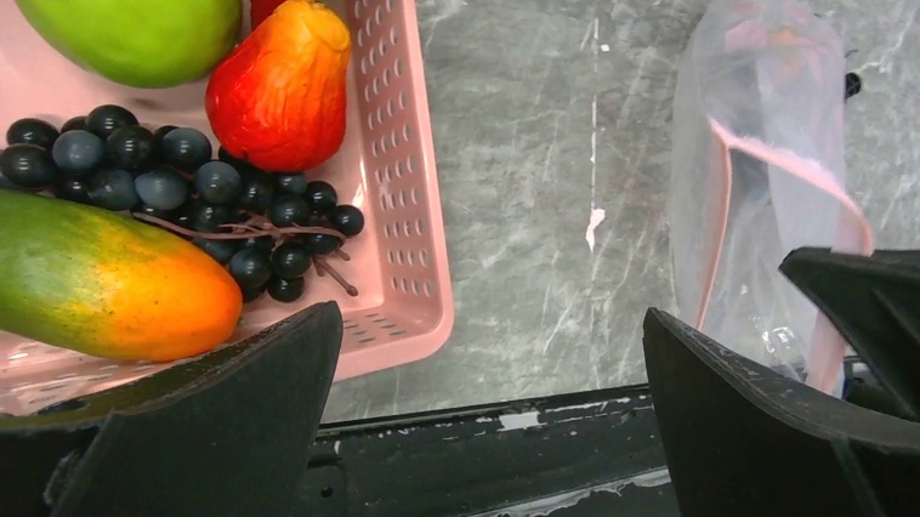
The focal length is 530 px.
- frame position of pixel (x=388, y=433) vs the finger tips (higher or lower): lower
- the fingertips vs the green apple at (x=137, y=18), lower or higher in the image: lower
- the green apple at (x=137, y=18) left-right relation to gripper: left
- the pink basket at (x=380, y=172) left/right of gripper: left
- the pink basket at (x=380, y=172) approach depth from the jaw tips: 13.5cm
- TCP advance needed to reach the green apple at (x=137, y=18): 11.0cm
